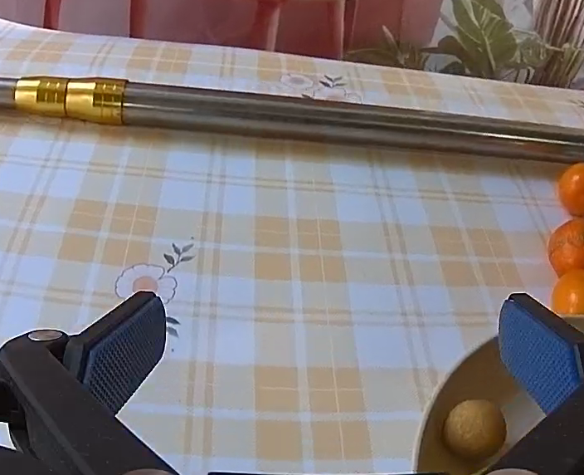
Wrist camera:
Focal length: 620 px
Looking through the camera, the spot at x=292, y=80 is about 48.9 centimeters away.
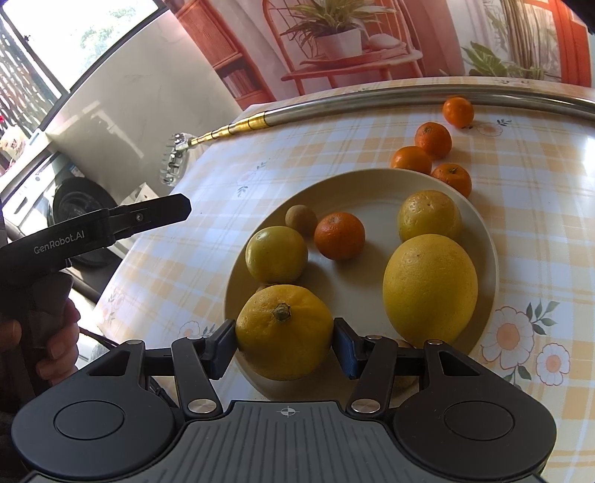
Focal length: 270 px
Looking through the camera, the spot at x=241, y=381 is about 19.7 centimeters away.
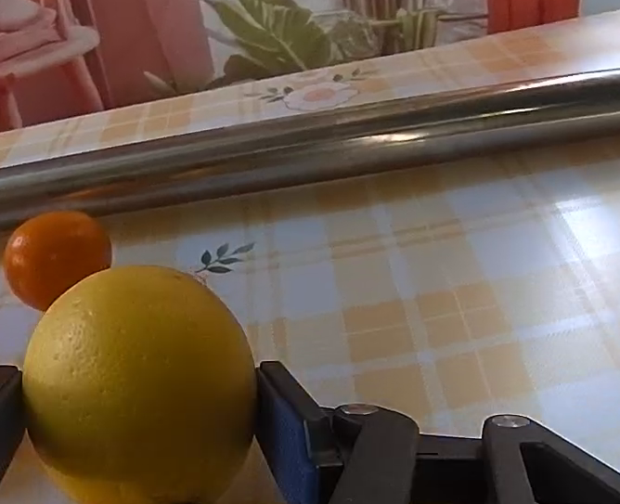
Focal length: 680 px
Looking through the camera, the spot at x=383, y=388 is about 19.4 centimeters away.
